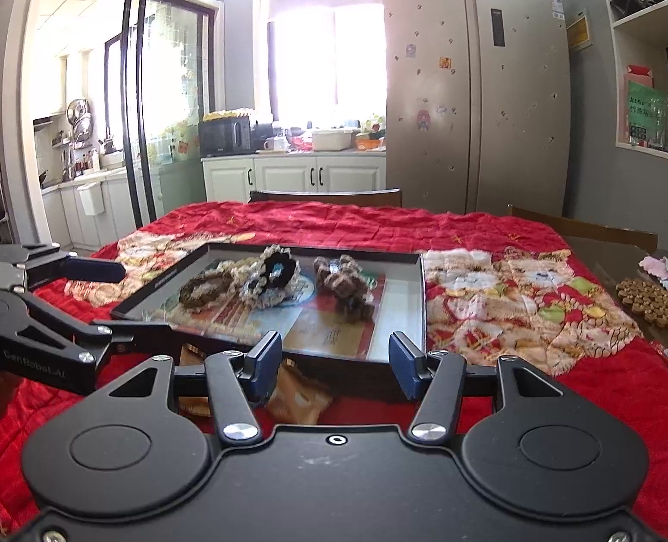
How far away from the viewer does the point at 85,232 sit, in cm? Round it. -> 264
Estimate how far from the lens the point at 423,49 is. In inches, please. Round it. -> 45
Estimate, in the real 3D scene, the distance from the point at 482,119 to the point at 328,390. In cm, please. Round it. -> 142
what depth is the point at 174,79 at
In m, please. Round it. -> 1.86
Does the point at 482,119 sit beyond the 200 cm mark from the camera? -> No.
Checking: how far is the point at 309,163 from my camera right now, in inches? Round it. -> 75
